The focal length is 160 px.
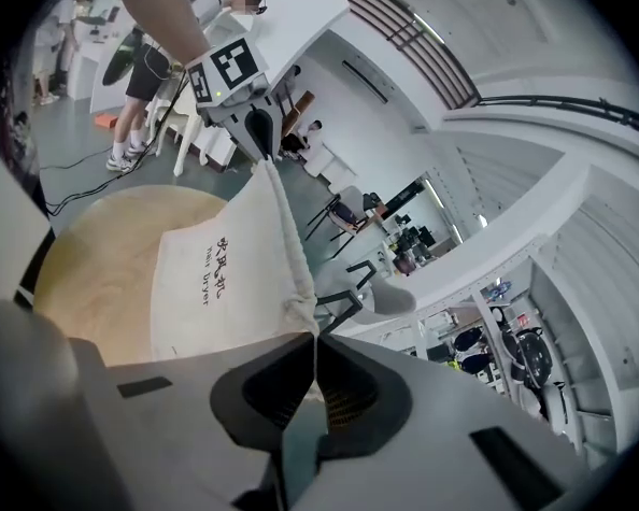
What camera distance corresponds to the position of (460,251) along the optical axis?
831 mm

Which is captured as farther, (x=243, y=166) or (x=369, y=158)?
(x=369, y=158)

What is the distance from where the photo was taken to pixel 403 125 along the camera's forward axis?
2.796m

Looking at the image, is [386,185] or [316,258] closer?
[316,258]

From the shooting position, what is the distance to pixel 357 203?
6.496 feet

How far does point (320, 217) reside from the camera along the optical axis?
259.8 centimetres

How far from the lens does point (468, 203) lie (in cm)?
306.4

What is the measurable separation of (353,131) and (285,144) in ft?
4.991

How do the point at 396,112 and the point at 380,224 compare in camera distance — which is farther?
the point at 380,224

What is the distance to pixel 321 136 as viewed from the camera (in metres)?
3.176

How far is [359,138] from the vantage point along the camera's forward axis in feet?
10.268

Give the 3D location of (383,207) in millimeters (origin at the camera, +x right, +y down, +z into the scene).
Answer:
(1650, -1249, 3989)

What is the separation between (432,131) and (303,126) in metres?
2.584

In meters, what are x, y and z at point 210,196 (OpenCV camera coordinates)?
(-0.317, -0.172, 0.411)

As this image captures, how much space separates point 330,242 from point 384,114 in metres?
3.080

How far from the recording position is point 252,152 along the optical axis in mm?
223

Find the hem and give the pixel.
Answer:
[284, 227]

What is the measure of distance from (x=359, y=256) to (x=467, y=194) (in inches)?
113.67
